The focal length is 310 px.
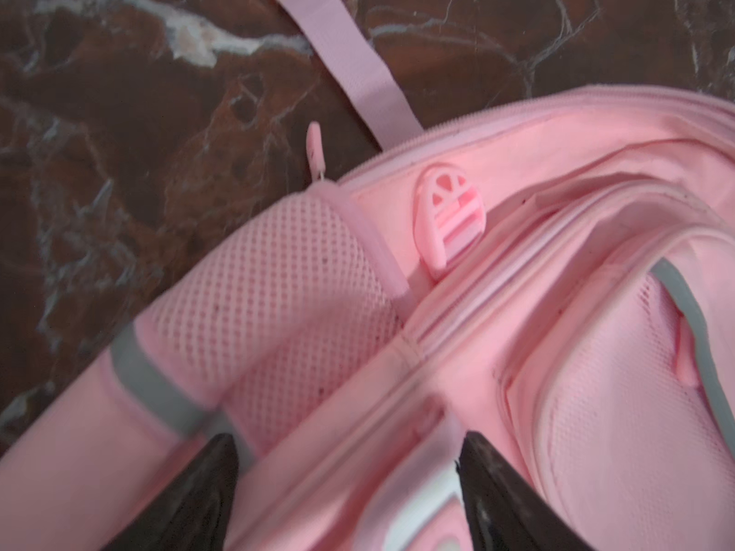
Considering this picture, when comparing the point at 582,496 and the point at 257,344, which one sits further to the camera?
the point at 582,496

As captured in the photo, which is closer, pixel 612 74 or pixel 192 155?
pixel 192 155

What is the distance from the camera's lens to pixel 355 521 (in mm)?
92

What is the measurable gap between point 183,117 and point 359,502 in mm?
153

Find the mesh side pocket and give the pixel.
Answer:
[271,295]

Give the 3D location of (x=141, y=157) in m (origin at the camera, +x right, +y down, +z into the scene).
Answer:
(-0.094, -0.046, 0.122)

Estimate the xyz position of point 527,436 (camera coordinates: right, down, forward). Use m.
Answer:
(0.060, 0.057, 0.121)

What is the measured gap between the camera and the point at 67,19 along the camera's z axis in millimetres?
115

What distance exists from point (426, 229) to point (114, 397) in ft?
0.37

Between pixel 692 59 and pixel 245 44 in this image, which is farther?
pixel 692 59

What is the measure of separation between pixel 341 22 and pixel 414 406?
165mm

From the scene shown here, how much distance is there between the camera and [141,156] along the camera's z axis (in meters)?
0.12

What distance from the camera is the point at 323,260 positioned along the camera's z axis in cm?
10.1

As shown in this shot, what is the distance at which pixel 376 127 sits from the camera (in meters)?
0.15

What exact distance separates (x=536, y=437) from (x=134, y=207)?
178 mm

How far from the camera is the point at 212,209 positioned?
13.0cm

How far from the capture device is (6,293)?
0.11 m

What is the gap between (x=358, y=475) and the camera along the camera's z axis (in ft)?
0.31
